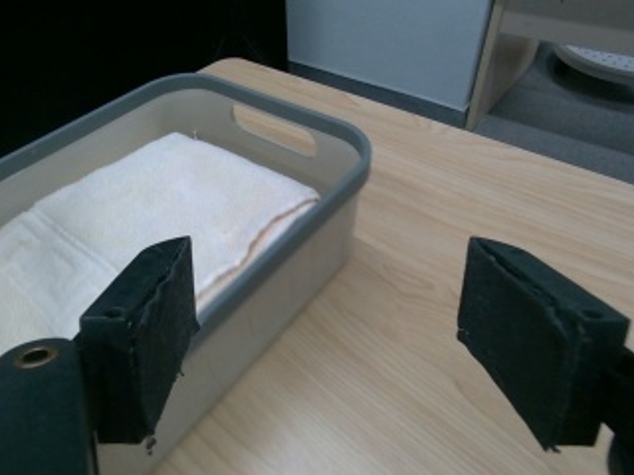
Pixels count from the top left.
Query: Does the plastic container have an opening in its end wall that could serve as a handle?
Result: Yes, there is an elongated, rounded opening in the end wall of the container.
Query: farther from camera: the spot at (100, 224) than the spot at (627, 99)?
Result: Nope.
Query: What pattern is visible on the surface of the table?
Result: The surface of the table displays a light wood-grain pattern.
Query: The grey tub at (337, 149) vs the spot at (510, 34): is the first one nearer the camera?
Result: Yep.
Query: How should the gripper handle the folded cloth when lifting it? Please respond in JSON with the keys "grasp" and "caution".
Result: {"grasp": "Pinch the folded layers together near an edge and lift slowly.", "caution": "Keep the layers together so that the cloth does not unfold, and avoid striking the surrounding walls."}
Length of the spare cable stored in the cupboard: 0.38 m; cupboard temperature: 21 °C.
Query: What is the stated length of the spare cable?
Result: 0.38 m
